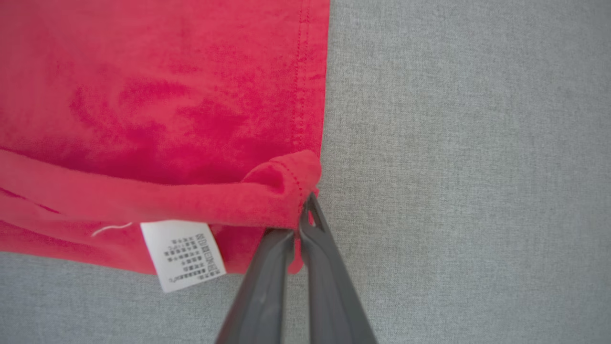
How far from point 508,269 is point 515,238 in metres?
0.02

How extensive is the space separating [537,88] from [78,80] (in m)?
0.29

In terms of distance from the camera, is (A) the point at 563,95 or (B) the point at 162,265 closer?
(B) the point at 162,265

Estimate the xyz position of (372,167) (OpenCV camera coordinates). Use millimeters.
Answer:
(40, -2, 139)

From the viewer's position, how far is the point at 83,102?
12.3 centimetres

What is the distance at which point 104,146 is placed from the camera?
123 mm

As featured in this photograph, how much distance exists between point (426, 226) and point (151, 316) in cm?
16.8

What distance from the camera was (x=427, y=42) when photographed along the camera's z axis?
152 millimetres

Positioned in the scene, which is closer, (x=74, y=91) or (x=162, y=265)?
(x=162, y=265)

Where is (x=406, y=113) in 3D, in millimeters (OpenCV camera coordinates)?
(63, -36, 144)

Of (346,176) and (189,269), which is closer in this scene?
(189,269)

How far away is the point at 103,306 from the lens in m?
0.13

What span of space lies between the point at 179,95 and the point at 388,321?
17.8 cm

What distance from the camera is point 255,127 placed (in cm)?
13.1

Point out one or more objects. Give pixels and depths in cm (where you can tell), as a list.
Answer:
- white care label [183,253]: 9.3 cm
- hem [289,198]

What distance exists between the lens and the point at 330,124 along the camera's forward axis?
13.8cm

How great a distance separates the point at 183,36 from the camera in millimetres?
131

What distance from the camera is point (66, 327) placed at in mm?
129
